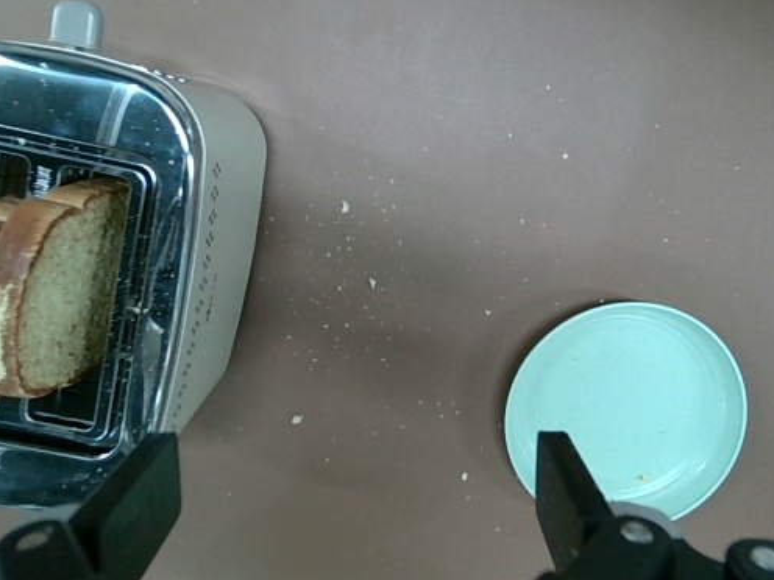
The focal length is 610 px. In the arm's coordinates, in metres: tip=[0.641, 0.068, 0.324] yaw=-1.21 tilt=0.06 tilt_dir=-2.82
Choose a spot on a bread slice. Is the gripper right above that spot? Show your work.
Bread slice: pixel (52, 275)
Where the gripper would land: (387, 233)
Error right in the image ≈ -0.152 m
Error up in the image ≈ 0.020 m, after correcting for the viewing angle (in raw pixels, the point is below the landing spot)
Image right, in the arm's axes = (cos(yaw), sin(yaw)) = (cos(-1.21), sin(-1.21)) = (0.353, -0.936)
Image up, in the arm's axes = (-sin(yaw), cos(yaw)) = (0.936, 0.353)
Move = error right · image right + error up · image up = -0.152 · (0.353, -0.936) + 0.020 · (0.936, 0.353) = (-0.035, 0.149) m
Target = tip + move = (0.641, 0.068) + (-0.035, 0.149) = (0.606, 0.217) m
Length of the move = √((-0.035)² + 0.149²) = 0.153 m
Lined up (within 0.02 m)? 0.153 ≥ 0.02, so no
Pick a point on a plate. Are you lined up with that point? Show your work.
Plate: pixel (637, 379)
Where the gripper would land: (387, 233)
Error right in the image ≈ 0.207 m
Error up in the image ≈ -0.129 m
Image right, in the arm's axes = (cos(yaw), sin(yaw)) = (cos(-1.21), sin(-1.21)) = (0.353, -0.936)
Image up, in the arm's axes = (-sin(yaw), cos(yaw)) = (0.936, 0.353)
Move = error right · image right + error up · image up = 0.207 · (0.353, -0.936) + (-0.129) · (0.936, 0.353) = (-0.048, -0.239) m
Target = tip + move = (0.641, 0.068) + (-0.048, -0.239) = (0.593, -0.171) m
Length of the move = √((-0.048)² + (-0.239)²) = 0.244 m
Lined up (within 0.02 m)? 0.244 ≥ 0.02, so no
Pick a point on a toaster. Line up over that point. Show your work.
Toaster: pixel (21, 119)
Where the gripper would land: (387, 233)
Error right in the image ≈ -0.174 m
Error up in the image ≈ 0.094 m
Image right, in the arm's axes = (cos(yaw), sin(yaw)) = (cos(-1.21), sin(-1.21)) = (0.353, -0.936)
Image up, in the arm's axes = (-sin(yaw), cos(yaw)) = (0.936, 0.353)
Move = error right · image right + error up · image up = -0.174 · (0.353, -0.936) + 0.094 · (0.936, 0.353) = (0.027, 0.196) m
Target = tip + move = (0.641, 0.068) + (0.027, 0.196) = (0.668, 0.264) m
Length of the move = √(0.027² + 0.196²) = 0.198 m
Lined up to begin with (within 0.02 m)? 0.198 ≥ 0.02, so no
